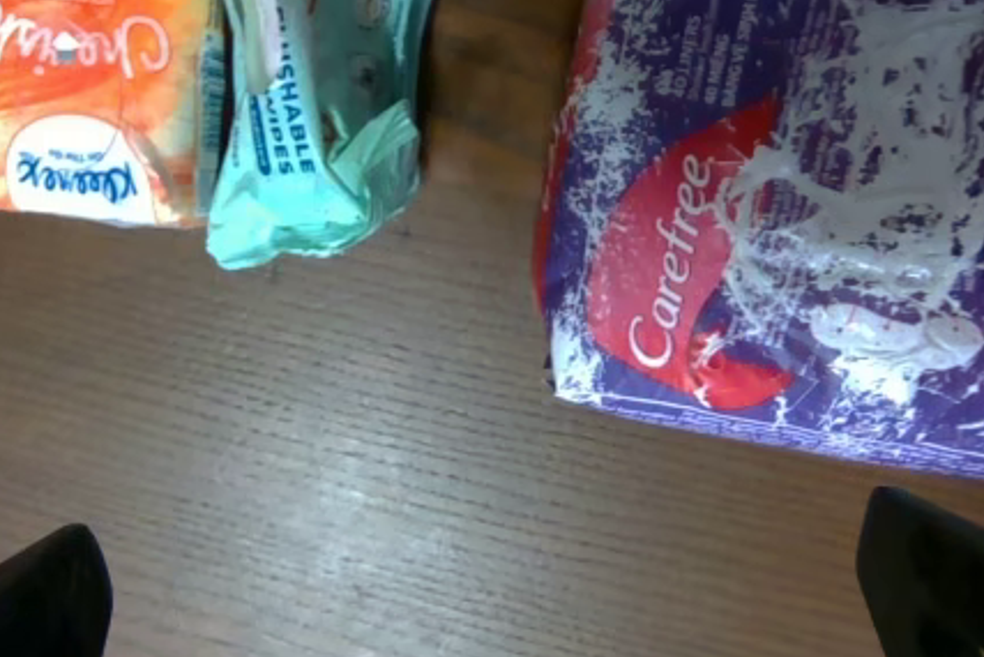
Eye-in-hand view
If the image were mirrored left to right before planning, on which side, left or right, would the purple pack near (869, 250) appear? left
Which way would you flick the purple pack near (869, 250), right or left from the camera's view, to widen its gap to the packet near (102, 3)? right
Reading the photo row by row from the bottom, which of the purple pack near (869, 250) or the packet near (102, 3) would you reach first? the purple pack
